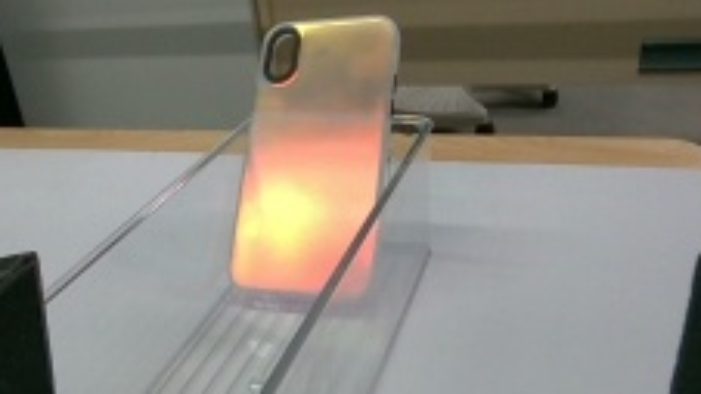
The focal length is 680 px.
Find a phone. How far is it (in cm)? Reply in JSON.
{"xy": [321, 119], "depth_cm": 33.9}
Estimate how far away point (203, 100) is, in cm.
167.9
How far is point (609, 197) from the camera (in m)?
0.39
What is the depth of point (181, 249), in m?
0.31
